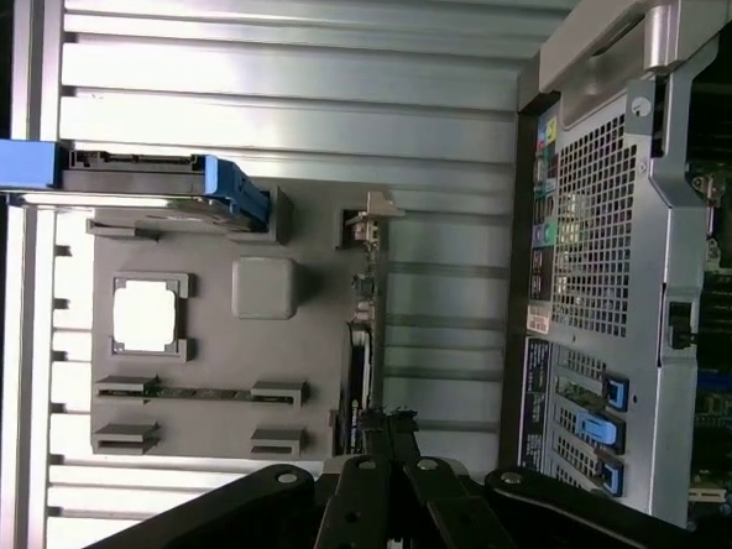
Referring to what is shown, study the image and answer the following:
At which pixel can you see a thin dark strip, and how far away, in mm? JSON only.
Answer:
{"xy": [357, 354], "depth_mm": 287}

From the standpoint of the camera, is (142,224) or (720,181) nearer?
(142,224)

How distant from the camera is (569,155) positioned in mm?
301

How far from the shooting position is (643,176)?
0.222 m

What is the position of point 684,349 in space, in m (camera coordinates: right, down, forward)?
(0.134, 0.032, 0.204)

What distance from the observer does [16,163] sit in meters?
0.203

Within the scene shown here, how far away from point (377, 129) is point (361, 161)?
0.088 feet

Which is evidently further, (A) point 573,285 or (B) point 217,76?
(B) point 217,76

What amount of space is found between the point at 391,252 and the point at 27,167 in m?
0.234

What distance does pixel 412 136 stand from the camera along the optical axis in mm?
368

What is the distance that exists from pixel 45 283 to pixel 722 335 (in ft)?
1.662

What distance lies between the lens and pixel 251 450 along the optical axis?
0.339 m

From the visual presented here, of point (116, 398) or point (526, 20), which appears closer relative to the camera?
point (116, 398)

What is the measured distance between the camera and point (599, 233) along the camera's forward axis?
0.259 m

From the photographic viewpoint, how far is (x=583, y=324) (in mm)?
272

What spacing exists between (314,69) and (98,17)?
16.8 cm

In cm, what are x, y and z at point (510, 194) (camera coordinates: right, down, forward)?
(10.8, -6.0, 36.8)

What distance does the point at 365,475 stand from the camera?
10.1cm
